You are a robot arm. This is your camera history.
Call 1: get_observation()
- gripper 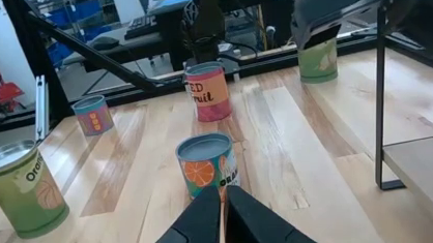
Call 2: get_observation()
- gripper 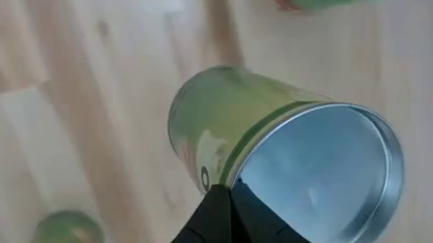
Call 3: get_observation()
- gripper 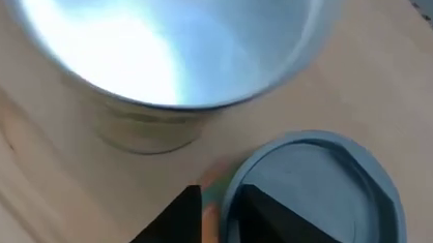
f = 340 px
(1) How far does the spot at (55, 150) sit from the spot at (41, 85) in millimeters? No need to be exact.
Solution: 38 mm
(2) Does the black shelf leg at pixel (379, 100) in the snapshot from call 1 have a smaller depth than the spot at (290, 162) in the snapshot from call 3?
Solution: no
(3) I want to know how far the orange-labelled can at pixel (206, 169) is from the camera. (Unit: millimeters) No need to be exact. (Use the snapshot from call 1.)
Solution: 343 mm
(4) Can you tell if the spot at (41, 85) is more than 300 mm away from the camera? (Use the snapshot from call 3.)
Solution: no
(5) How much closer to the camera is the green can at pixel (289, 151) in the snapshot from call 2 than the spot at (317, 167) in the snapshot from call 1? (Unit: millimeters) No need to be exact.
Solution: 254 mm
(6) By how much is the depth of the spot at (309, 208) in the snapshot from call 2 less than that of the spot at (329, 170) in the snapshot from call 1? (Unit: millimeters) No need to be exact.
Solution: 240 mm
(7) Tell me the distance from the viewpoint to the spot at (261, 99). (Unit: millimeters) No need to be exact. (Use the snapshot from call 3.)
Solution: 164 mm
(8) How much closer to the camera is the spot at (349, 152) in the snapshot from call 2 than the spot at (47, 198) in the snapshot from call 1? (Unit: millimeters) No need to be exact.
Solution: 237 mm
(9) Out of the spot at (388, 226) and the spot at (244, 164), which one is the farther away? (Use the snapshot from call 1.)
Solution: the spot at (244, 164)
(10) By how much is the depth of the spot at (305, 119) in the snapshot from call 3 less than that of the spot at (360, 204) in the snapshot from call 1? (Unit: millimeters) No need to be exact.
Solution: 151 mm
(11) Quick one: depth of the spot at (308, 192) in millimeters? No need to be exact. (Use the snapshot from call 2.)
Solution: 136 mm
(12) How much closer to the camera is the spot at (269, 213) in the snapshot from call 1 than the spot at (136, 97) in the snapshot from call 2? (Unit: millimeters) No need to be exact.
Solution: 217 mm
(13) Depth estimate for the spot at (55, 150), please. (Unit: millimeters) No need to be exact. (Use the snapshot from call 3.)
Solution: 181 mm
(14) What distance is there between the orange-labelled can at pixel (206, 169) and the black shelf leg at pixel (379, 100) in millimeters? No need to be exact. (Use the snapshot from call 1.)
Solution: 169 mm
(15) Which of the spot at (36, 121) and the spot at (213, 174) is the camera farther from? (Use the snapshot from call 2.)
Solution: the spot at (36, 121)
